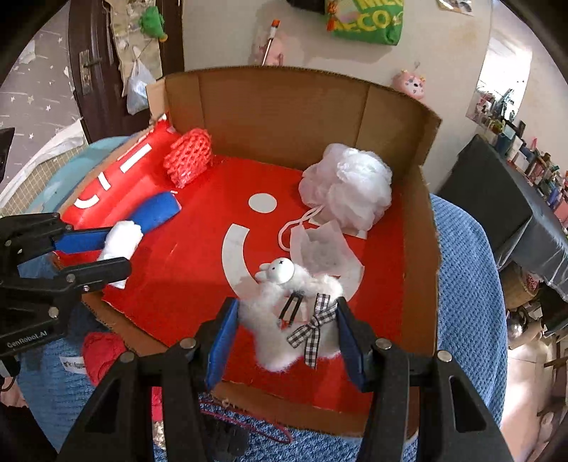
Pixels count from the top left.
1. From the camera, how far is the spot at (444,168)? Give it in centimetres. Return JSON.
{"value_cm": 93.3}
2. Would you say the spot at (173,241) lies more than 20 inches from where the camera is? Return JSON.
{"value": false}
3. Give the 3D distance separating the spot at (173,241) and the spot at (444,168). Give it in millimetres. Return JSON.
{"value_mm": 1327}
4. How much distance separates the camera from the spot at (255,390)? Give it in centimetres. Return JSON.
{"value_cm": 12.3}
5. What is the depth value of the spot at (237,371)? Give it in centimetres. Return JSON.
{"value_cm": 13.2}
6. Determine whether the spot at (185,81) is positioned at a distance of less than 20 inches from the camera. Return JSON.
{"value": true}
